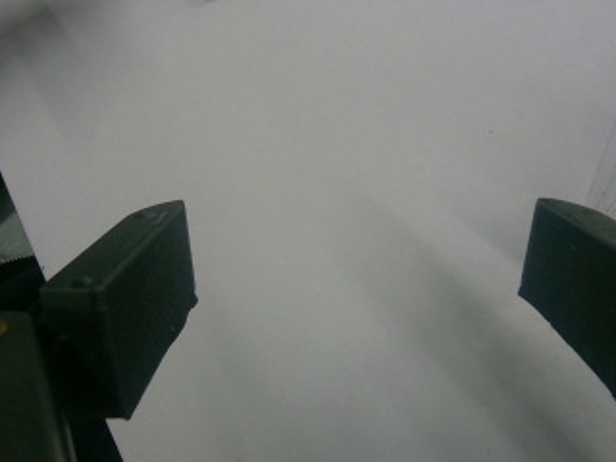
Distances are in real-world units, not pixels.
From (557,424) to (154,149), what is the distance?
0.218m

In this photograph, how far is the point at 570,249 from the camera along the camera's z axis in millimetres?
80

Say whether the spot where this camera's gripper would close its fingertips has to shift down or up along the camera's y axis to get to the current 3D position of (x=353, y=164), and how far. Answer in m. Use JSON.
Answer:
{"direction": "up", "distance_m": 0.035}

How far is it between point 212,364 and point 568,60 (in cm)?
18.7

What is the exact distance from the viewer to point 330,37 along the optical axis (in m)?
0.223

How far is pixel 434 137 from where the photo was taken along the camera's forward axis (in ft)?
0.559

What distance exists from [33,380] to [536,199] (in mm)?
149

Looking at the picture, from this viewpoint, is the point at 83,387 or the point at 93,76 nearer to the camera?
the point at 83,387

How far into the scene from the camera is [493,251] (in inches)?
5.55

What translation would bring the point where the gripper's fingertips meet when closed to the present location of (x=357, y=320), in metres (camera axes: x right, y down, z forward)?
(0.003, 0.025, 0.036)

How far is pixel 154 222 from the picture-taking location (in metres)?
0.088

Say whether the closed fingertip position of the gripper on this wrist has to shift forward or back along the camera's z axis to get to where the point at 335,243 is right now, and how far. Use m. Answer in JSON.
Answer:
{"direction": "forward", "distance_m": 0.054}

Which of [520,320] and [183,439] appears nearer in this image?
[520,320]

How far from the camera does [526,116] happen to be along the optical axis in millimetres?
160

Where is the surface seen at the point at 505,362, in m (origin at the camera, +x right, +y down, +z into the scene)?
(0.060, 0.040, 0.125)

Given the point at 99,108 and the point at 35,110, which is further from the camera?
the point at 35,110

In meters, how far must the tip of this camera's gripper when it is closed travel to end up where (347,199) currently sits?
0.064

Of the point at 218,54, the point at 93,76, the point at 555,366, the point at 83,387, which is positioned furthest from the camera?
the point at 93,76

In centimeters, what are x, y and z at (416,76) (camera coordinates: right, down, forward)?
(5.0, -7.1, 18.9)

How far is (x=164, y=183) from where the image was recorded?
0.218 meters

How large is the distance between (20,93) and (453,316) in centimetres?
34.5

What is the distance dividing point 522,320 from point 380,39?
5.98 inches

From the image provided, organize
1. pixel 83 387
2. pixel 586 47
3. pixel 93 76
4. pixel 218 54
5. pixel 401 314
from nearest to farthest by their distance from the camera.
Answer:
pixel 83 387 < pixel 401 314 < pixel 586 47 < pixel 218 54 < pixel 93 76

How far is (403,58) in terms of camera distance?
19.7cm

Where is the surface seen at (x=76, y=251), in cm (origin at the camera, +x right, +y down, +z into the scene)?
(-11.8, 1.0, 21.9)

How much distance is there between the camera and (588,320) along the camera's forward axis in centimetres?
7.6

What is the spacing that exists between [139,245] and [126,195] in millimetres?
161
